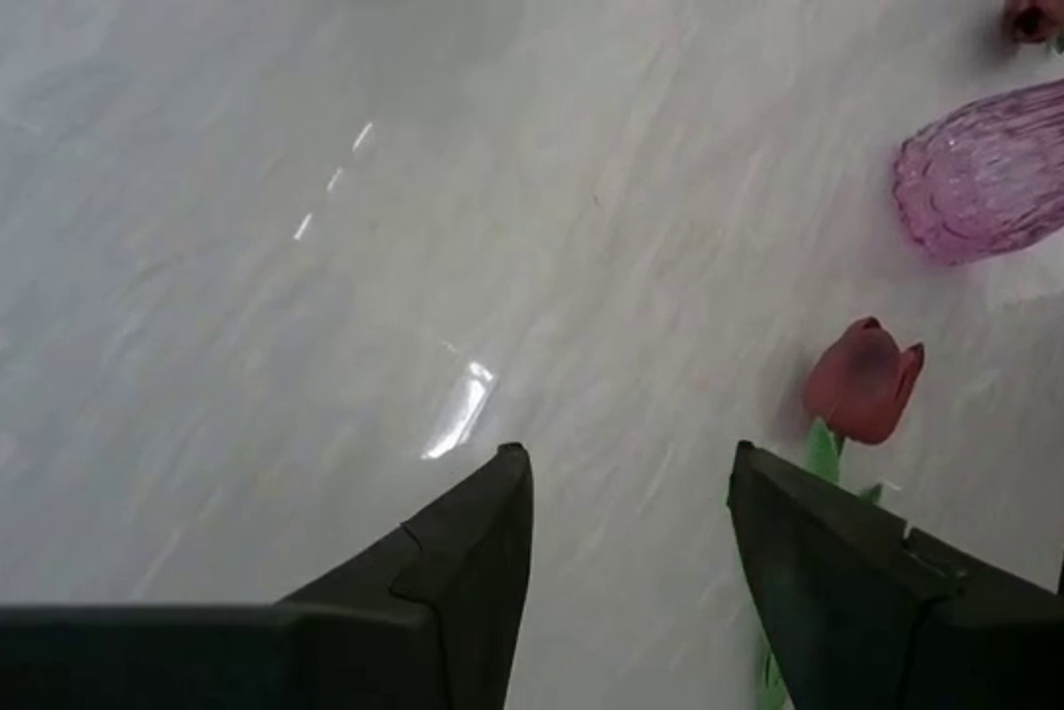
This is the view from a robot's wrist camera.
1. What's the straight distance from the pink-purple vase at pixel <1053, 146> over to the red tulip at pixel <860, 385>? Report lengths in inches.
approximately 4.8 in
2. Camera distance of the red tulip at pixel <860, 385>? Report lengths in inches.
approximately 9.4 in
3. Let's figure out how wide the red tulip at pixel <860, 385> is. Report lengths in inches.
approximately 1.4 in
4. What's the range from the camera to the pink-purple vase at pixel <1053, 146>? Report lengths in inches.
approximately 9.6 in
